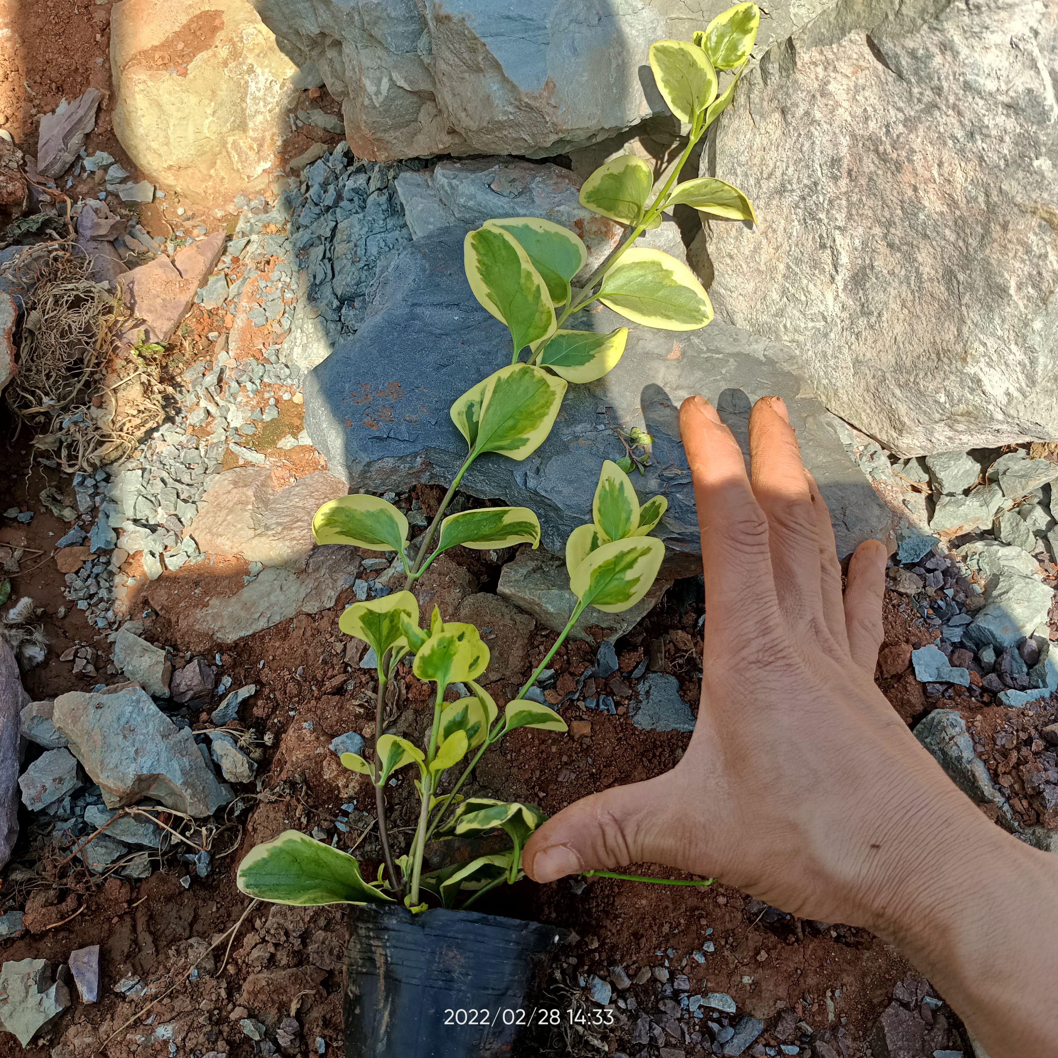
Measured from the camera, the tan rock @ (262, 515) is 19 inches away.
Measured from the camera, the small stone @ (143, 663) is 18 inches away.
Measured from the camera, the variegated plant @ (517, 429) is 16 inches away.
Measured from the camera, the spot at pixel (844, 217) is 17 inches away.
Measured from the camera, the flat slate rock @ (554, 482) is 17 inches away.
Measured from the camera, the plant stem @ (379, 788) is 15 inches away.
